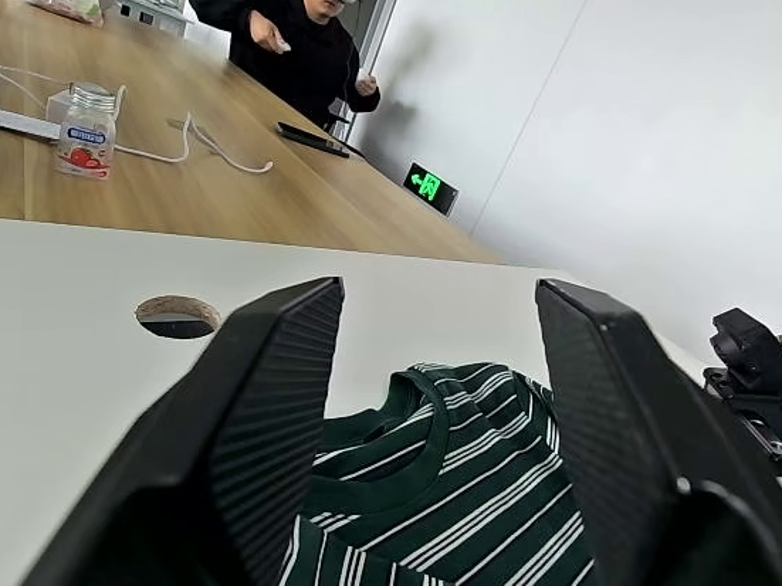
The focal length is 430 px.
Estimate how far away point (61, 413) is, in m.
0.195
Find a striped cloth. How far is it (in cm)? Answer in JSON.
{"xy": [440, 487], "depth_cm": 24.6}
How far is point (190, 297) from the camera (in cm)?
30.8
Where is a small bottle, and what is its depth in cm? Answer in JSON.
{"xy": [87, 131], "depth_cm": 38.3}
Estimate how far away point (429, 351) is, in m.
0.381
